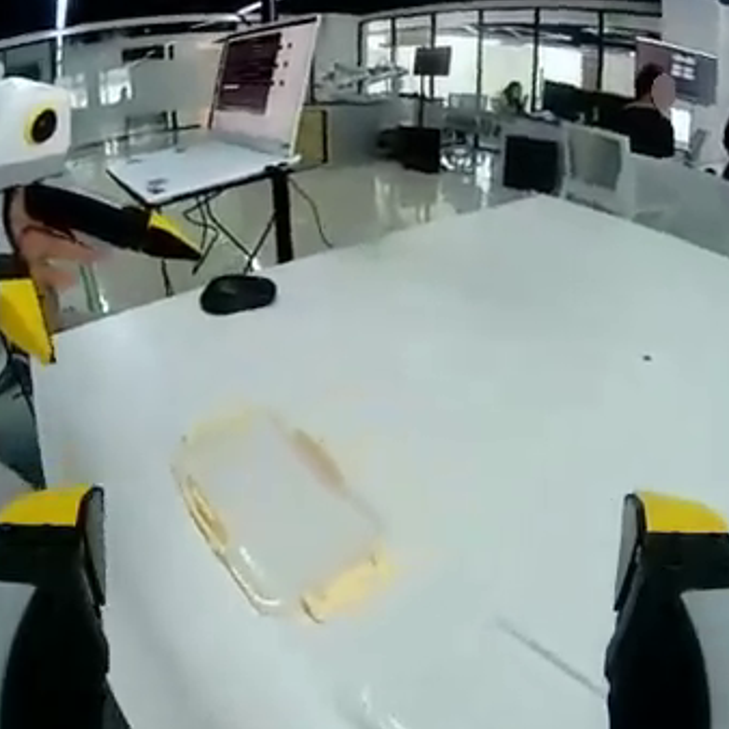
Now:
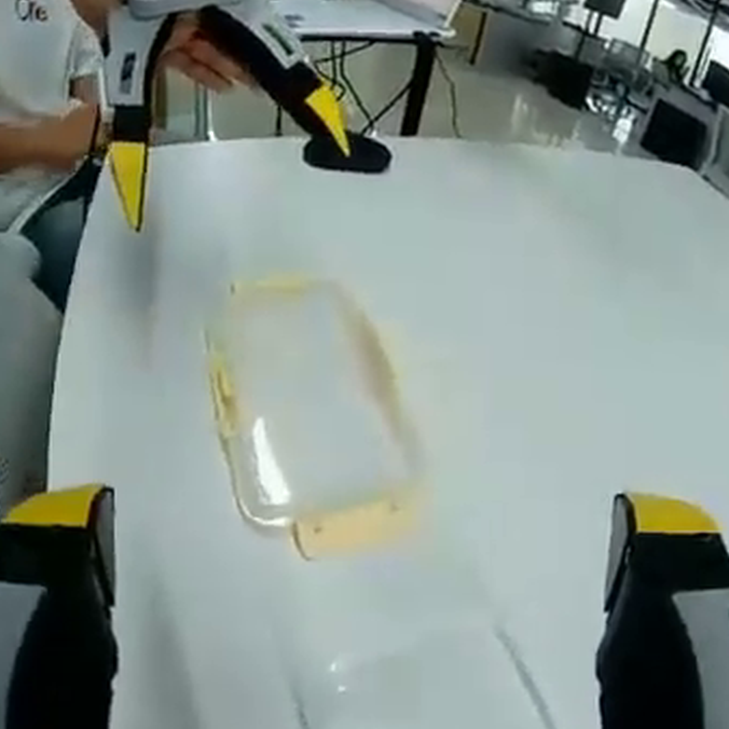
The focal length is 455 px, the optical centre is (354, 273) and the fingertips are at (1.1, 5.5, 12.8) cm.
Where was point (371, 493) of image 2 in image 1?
[355, 558]
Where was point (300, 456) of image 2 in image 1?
[286, 548]
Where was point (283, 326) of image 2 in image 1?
[237, 453]
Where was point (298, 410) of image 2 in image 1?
[273, 515]
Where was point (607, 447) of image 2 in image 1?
[552, 461]
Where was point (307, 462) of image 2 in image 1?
[293, 551]
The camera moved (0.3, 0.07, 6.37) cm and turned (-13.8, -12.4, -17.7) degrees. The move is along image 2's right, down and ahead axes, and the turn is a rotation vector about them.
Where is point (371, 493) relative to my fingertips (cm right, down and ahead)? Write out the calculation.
Match in image 1: (355, 558)
Lens distortion: too large to triangulate
Depth ≈ 22.9 cm
Right of the camera ≈ 0.9 cm
Down from the camera ≈ 12.1 cm
From the fingertips = (right, down, depth) - fingertips = (0.9, 12.1, 22.9) - (1.1, 5.5, 12.8) = (-0.2, 6.6, 10.1) cm
Would the fingertips close on that exact spot? no
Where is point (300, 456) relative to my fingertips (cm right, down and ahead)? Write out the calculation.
Match in image 1: (286, 548)
Lens distortion: too large to triangulate
Depth ≈ 24.1 cm
Right of the camera ≈ -3.0 cm
Down from the camera ≈ 10.3 cm
From the fingertips = (right, down, depth) - fingertips = (-3.0, 10.3, 24.1) - (1.1, 5.5, 12.8) = (-4.1, 4.8, 11.3) cm
Would the fingertips close on that exact spot? no
